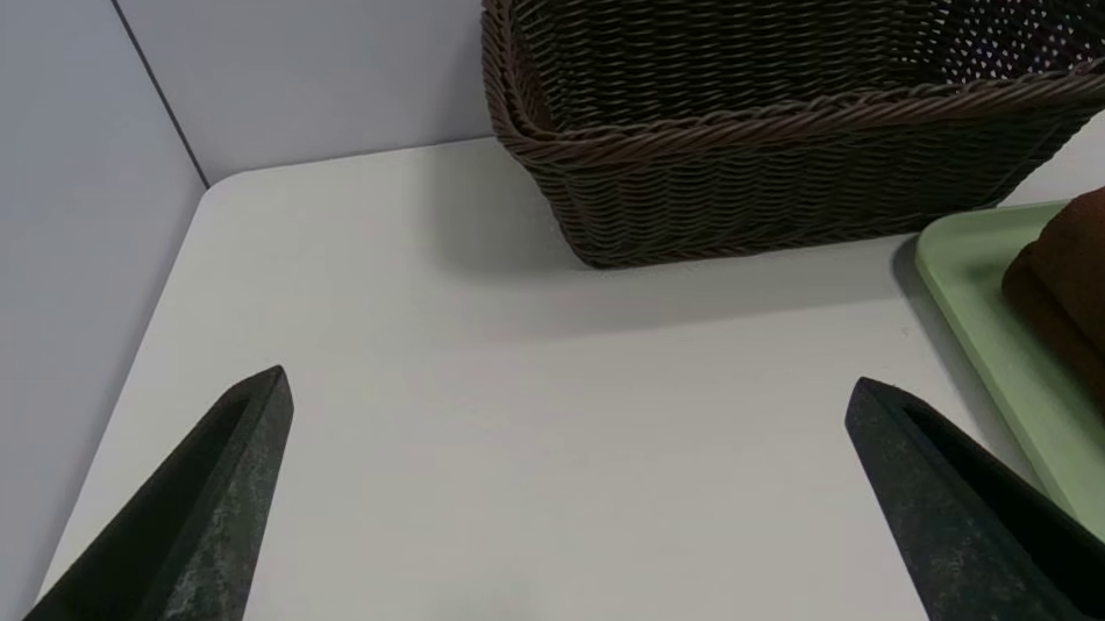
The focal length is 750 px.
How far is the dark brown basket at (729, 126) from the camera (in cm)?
34.1
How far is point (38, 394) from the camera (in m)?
0.35
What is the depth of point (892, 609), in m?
0.28
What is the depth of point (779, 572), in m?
0.29
